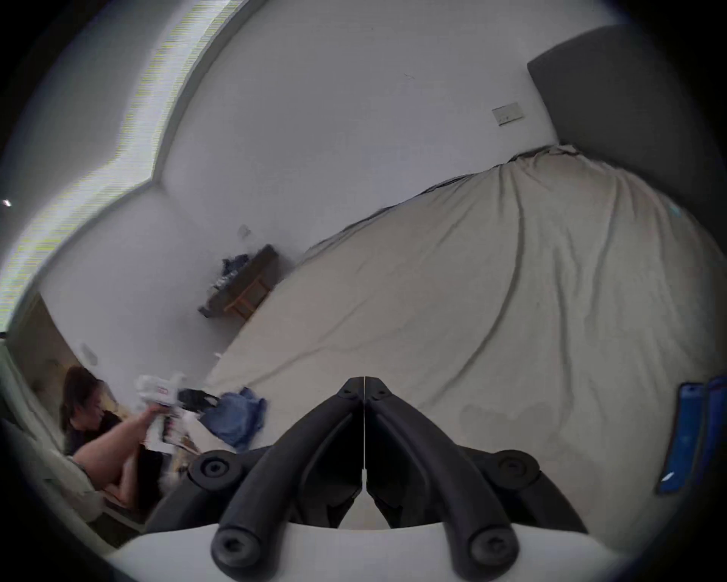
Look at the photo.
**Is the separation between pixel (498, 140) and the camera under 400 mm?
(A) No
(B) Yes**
(A)

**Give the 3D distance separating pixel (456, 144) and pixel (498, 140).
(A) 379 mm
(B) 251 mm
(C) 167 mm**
(B)

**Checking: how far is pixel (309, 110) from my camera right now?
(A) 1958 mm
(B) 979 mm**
(B)

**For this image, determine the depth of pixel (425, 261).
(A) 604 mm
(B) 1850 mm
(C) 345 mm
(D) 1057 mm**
(A)

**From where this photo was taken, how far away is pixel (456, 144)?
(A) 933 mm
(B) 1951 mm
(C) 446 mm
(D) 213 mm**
(A)

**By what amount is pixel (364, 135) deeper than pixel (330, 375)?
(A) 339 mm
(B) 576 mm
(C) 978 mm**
(B)

